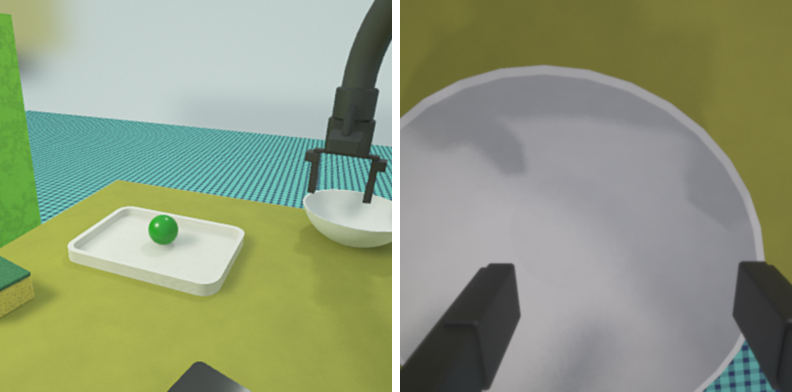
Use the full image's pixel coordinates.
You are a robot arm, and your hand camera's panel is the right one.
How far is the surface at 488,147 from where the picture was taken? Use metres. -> 0.157
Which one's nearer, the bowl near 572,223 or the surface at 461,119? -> surface at 461,119
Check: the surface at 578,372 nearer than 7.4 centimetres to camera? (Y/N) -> N.
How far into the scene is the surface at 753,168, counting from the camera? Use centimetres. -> 17.1
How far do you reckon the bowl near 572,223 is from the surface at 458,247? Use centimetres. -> 6.6
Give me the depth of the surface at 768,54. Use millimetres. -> 153
